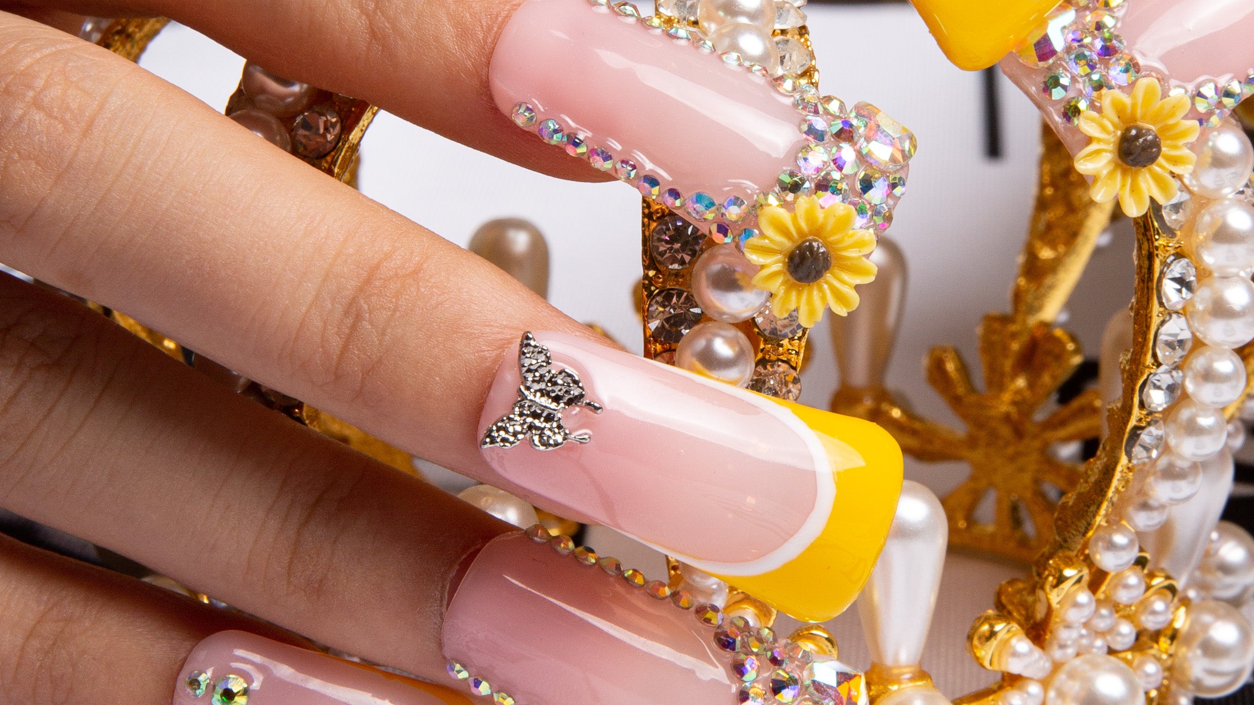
Set the gripper width for the yellow french tip nail near (840, 527): how wide is it?
roughly 1.3 centimetres
Whats the length of the acrylic nail near (694, 469)
roughly 2.6 centimetres
camera to the yellow french tip nail near (840, 527) distance pls
roughly 16.4 centimetres
